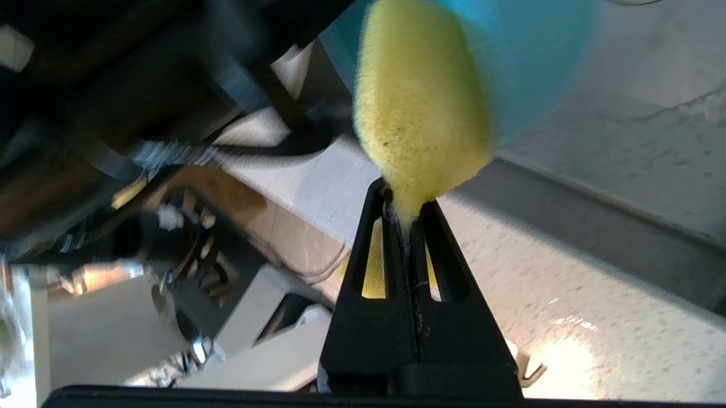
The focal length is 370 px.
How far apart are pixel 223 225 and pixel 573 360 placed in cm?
43.0

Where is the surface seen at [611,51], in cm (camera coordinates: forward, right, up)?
(41.1, 28.5, 17.5)

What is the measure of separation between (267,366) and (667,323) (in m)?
0.319

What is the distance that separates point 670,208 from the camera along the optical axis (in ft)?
1.328

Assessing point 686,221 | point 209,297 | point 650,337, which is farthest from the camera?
point 209,297

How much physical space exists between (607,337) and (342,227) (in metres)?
0.251

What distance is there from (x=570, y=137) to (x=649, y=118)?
0.080 meters

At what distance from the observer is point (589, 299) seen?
288 millimetres

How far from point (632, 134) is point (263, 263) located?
466 mm

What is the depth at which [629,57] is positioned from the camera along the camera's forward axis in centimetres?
40.3

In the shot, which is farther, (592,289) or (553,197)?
(553,197)

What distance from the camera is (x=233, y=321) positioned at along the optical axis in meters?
0.481

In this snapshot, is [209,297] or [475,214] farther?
[209,297]

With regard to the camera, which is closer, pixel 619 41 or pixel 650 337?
pixel 650 337

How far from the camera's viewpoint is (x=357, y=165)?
37.3 centimetres

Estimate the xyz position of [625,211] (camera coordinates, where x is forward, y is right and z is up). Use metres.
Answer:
(0.427, 0.314, -0.009)

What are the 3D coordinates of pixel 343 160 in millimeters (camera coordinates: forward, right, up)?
(379, -20, 45)

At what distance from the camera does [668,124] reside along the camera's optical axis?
39.4 centimetres

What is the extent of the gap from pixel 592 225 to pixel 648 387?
0.653ft

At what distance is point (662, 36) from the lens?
386 mm

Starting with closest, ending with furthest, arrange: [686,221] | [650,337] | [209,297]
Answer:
[650,337], [686,221], [209,297]

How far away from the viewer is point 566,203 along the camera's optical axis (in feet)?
1.477

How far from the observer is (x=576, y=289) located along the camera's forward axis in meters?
0.291
